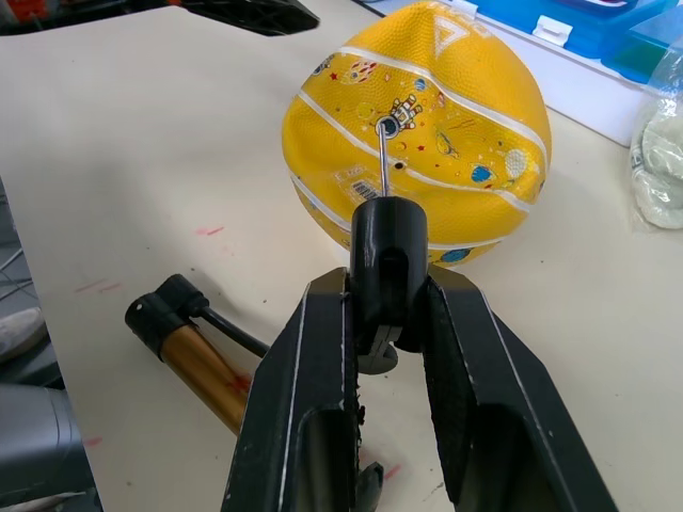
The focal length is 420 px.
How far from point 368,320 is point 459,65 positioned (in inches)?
7.96

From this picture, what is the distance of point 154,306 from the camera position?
259 mm

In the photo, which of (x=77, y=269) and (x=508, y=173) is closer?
(x=508, y=173)

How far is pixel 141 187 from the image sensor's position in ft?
1.195

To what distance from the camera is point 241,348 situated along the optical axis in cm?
26.4

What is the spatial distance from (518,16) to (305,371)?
1.660 feet

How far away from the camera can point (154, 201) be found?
0.354 metres

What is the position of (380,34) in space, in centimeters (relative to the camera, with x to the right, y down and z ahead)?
(2.3, -13.8, 26.2)

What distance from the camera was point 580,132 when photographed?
437mm

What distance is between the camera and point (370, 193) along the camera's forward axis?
0.262 m

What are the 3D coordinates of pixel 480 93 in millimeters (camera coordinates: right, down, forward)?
(76, -89, 230)

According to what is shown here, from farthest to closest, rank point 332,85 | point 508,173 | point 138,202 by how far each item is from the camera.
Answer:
point 138,202, point 332,85, point 508,173

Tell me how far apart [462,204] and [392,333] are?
0.165m

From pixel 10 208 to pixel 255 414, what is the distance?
0.396 meters

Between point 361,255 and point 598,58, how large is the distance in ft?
1.442

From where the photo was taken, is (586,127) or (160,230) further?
(586,127)

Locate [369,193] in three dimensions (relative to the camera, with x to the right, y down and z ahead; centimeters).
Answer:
(1.6, -3.8, 26.2)

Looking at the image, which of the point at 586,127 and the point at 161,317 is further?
the point at 586,127

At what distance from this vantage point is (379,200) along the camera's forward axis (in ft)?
0.298

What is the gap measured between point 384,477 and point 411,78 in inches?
9.23

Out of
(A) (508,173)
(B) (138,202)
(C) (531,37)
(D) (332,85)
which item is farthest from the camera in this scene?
(C) (531,37)

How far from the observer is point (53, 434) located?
385 millimetres

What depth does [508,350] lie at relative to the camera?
0.220 feet
